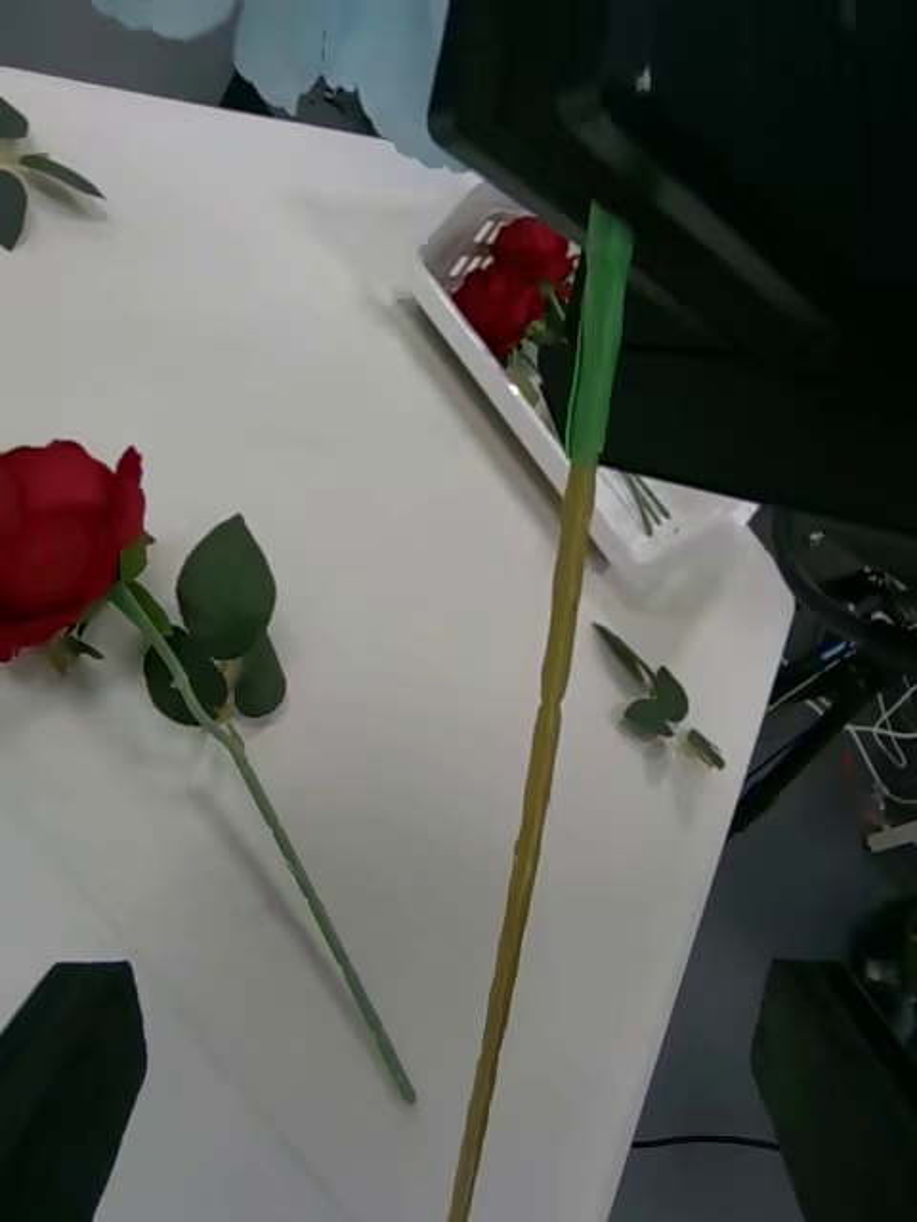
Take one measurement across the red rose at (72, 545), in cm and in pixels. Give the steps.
True size ≈ 7.1 cm
Edges: (72, 443), (72, 625)
Apparent size = 625 - 443 = 182 px
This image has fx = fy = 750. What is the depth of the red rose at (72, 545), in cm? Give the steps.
Depth = focal length · true size / apparent size = 750 · 7.1 / 182 = 29.3 cm
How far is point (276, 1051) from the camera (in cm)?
29.5
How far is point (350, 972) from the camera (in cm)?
32.6
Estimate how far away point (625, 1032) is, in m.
0.417
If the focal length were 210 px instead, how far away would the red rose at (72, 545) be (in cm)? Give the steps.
Depth = focal length · true size / apparent size = 210 · 7.1 / 182 = 8.2 cm
